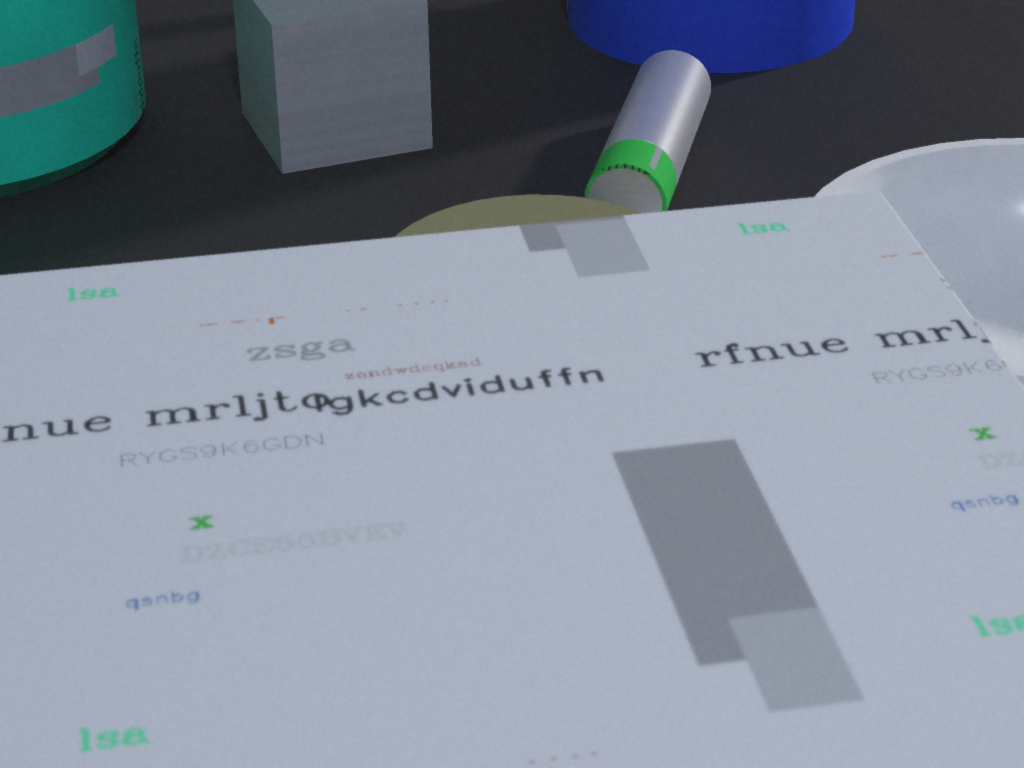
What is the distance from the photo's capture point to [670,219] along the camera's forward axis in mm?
367

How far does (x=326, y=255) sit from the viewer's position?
14.08 inches

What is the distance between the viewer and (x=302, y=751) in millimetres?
255

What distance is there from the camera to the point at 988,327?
1.472 feet

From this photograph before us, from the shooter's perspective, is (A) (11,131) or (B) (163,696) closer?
(B) (163,696)

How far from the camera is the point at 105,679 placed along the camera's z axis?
10.48 inches

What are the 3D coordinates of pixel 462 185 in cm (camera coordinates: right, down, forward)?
(-1.1, -4.6, 51.7)

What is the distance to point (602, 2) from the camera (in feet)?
1.888

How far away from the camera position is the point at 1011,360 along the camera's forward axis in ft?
1.435

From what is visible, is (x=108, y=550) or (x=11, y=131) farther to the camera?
(x=11, y=131)

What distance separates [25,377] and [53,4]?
7.52 inches

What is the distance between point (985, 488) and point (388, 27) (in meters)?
0.254

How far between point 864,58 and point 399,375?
0.938 feet

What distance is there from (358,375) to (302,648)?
0.064m

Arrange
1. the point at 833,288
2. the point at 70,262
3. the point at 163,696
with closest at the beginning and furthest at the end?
the point at 163,696 → the point at 833,288 → the point at 70,262

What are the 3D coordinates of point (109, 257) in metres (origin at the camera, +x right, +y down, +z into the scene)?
(-0.088, -0.028, 0.489)

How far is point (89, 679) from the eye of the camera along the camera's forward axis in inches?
10.48
